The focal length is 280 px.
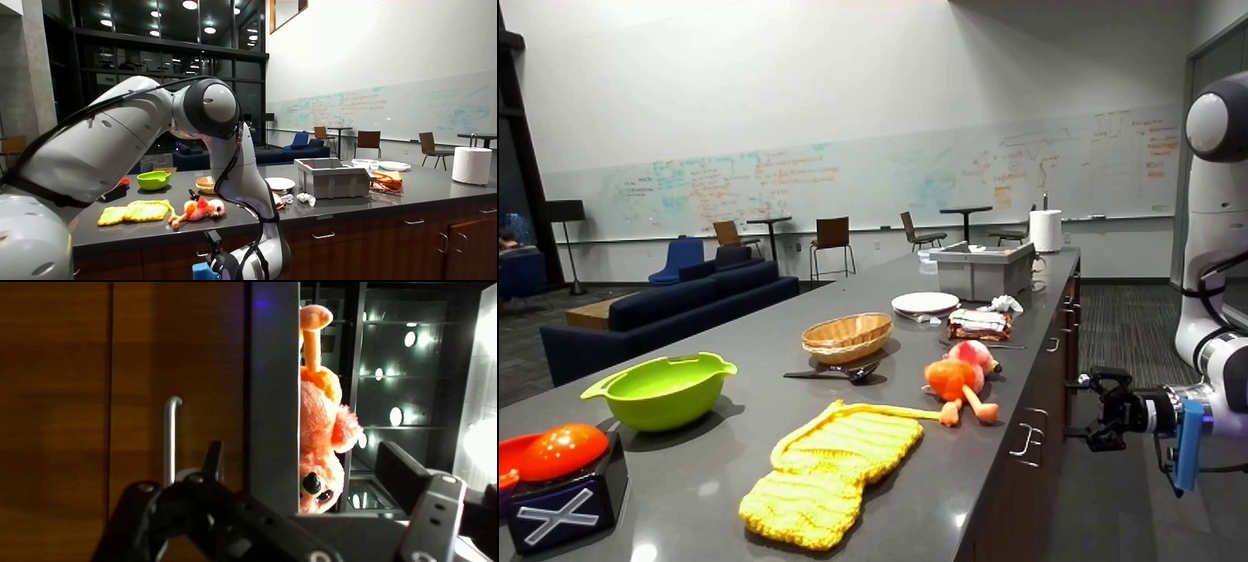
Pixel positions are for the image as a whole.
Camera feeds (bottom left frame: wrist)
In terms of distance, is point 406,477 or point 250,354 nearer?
point 406,477

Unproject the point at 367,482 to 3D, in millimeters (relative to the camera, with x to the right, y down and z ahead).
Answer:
(1985, 1009, 4770)

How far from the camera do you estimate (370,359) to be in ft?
18.14

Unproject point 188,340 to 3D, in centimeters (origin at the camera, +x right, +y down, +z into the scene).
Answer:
(-5.2, -7.1, 24.6)

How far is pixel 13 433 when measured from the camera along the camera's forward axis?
23.5 cm

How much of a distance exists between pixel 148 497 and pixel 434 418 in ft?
21.23

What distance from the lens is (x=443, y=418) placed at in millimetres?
5468

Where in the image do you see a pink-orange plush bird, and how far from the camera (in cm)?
(318,437), 30.8 cm

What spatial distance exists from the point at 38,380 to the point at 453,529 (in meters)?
0.29

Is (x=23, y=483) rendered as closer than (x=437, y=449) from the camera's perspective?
Yes

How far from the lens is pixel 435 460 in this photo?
5.64 meters

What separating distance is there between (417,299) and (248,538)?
6688 mm

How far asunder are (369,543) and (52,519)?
0.26m

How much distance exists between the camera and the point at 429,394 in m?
5.47

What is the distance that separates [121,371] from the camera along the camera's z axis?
0.795 feet

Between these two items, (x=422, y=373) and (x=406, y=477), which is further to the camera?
(x=422, y=373)

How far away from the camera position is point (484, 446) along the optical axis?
5.00 m

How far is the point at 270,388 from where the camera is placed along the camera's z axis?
231 millimetres
